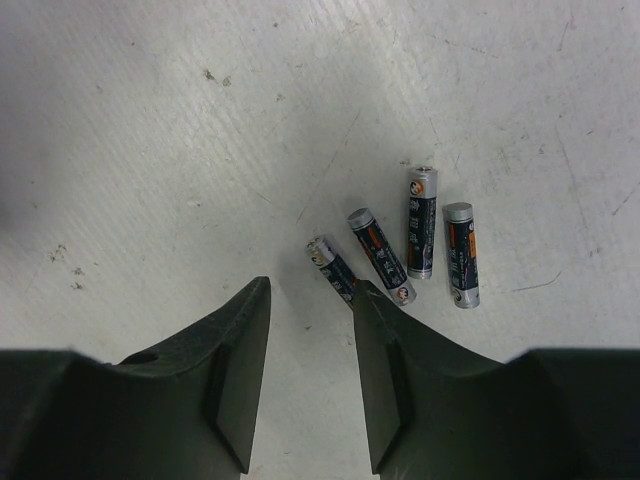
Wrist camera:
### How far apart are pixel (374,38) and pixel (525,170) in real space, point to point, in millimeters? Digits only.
73

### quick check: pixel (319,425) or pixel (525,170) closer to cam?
pixel (525,170)

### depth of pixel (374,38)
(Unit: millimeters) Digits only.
131

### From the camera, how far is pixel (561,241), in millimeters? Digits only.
154

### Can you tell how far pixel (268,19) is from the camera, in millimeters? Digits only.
130

